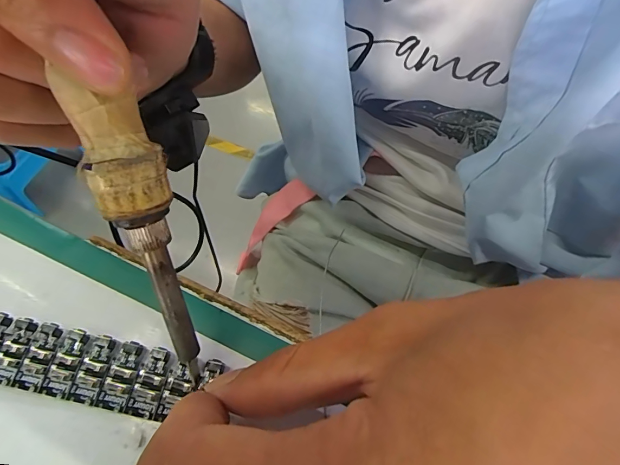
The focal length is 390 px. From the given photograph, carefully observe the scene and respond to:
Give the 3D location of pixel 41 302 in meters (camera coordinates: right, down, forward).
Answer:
(-0.112, 0.029, 0.160)

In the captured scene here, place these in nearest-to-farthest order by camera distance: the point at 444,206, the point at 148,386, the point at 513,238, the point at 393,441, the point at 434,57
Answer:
the point at 393,441
the point at 148,386
the point at 434,57
the point at 513,238
the point at 444,206

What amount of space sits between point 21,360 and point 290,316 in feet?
0.70

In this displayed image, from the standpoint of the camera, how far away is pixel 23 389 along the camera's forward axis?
14.0cm

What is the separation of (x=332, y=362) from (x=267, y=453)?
0.132ft

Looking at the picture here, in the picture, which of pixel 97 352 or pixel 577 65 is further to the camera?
pixel 577 65

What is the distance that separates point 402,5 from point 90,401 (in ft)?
0.80

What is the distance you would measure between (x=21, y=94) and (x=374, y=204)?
264 millimetres

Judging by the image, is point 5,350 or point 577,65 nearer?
point 5,350

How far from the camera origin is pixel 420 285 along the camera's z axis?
1.057 feet

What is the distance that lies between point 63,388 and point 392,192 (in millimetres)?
261

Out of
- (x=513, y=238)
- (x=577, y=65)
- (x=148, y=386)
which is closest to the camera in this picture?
(x=148, y=386)

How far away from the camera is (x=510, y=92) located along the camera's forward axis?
0.22 m

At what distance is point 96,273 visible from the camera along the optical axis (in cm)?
17.0

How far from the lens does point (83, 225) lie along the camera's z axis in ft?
3.99

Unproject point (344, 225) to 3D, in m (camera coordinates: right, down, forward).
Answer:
(0.032, -0.006, 0.356)

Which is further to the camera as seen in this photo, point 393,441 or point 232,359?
point 232,359

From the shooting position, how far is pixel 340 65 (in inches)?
8.74

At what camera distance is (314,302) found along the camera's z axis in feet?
1.11

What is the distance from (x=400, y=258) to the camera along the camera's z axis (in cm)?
34.6

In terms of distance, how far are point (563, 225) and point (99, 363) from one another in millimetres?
288

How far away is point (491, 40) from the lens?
0.655 feet

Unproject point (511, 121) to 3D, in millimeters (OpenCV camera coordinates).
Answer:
(120, -66, 232)
